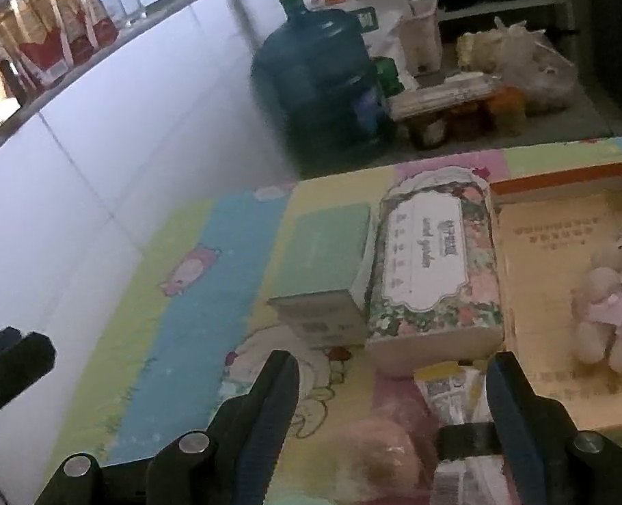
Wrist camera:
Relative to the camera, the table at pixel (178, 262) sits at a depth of 20.6 inches.
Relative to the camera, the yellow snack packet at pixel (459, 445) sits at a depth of 8.0 inches.
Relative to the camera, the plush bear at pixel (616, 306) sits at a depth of 8.0 inches.
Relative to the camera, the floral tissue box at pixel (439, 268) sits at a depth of 10.1 inches.
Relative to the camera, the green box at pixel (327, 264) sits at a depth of 11.6 inches.
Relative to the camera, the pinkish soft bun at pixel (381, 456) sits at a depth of 8.3 inches.
